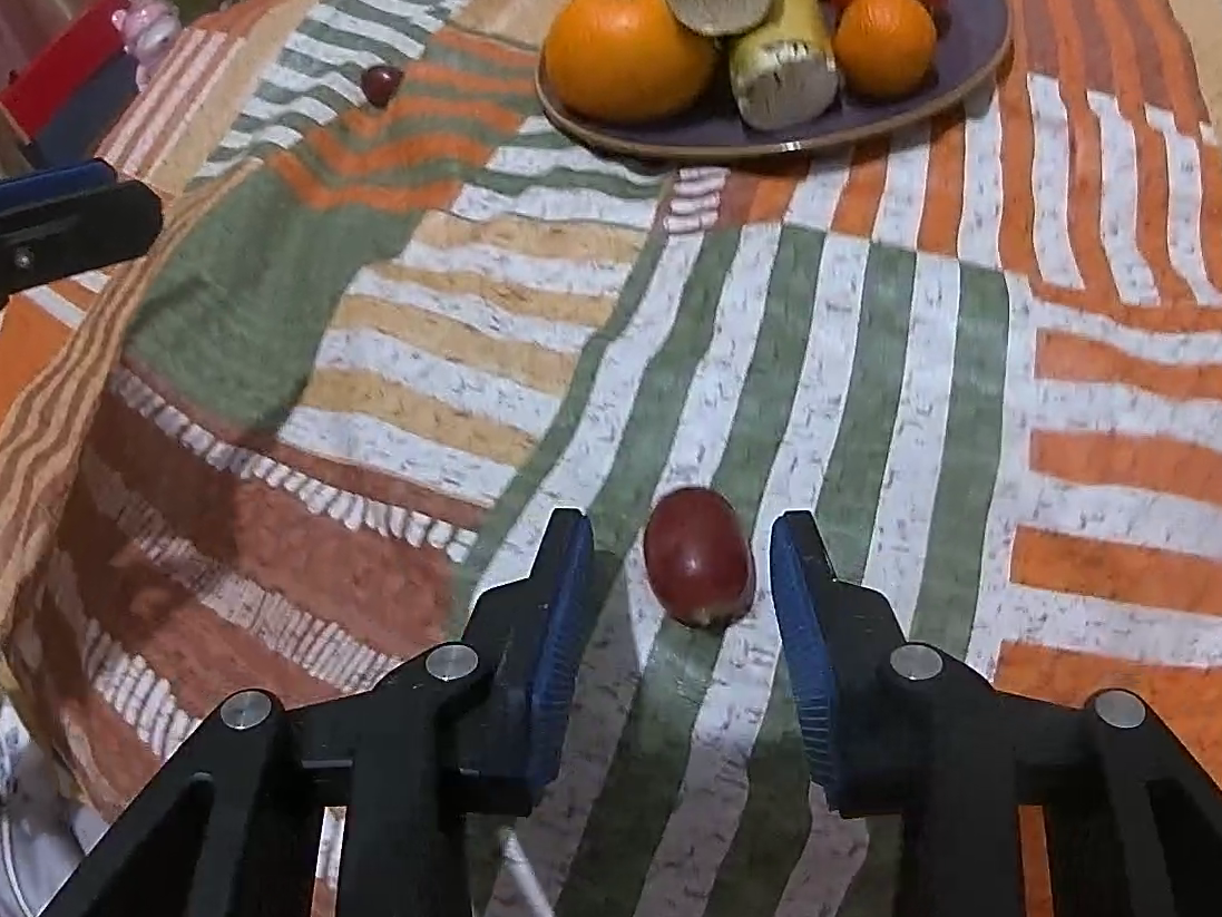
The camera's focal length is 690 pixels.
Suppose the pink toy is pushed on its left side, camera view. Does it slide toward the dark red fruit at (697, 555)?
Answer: yes
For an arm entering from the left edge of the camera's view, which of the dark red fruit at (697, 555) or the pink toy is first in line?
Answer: the pink toy
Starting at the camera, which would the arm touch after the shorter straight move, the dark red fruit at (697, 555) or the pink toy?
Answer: the dark red fruit
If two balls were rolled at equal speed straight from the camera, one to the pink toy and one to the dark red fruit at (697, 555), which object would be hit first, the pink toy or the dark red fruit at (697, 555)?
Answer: the dark red fruit
